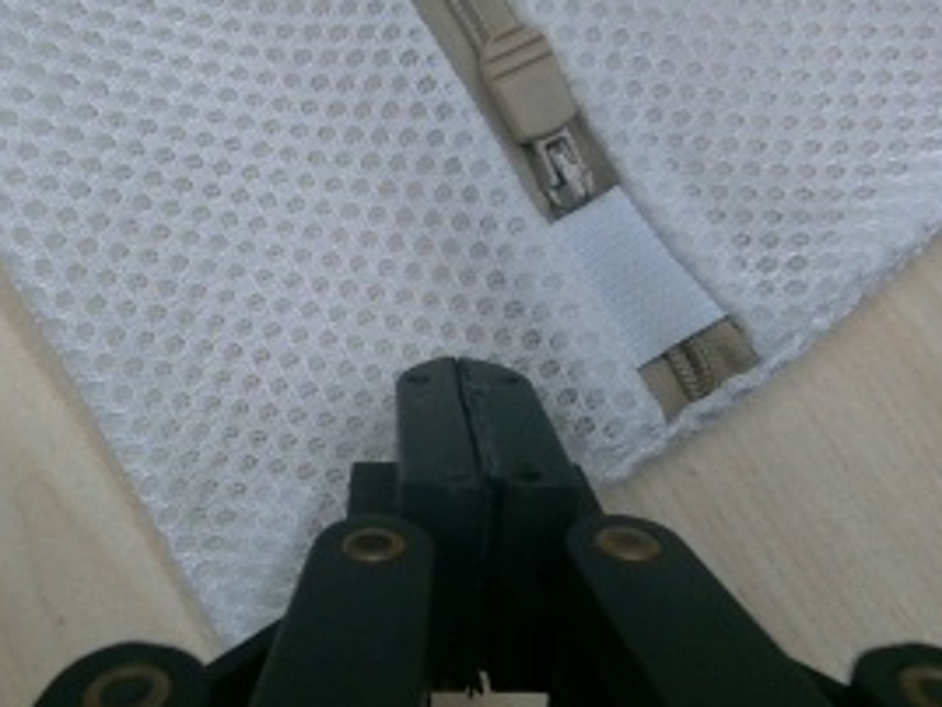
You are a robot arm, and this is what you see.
Estimate the distance between the camera and the cloth at column 204, row 131. 4.7 inches
Along whichever side is longest, how long is the zipper tape at column 656, row 306? 1.0 inches
Not the length, the width: how wide is the zipper tape at column 656, row 306? 0.5 inches
